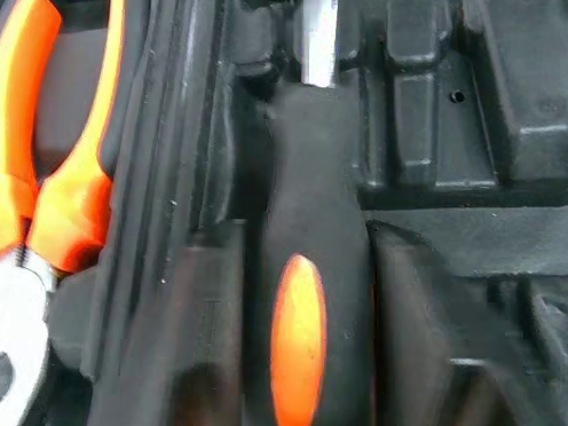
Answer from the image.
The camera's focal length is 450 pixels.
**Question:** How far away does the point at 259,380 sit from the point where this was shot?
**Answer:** ~74 millimetres.

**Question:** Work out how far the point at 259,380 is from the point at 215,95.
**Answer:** ~70 millimetres.

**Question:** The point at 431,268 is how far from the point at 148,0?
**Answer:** ~106 millimetres.

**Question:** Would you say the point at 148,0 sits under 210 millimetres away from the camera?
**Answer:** Yes.

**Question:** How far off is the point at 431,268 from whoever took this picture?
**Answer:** ~74 millimetres.

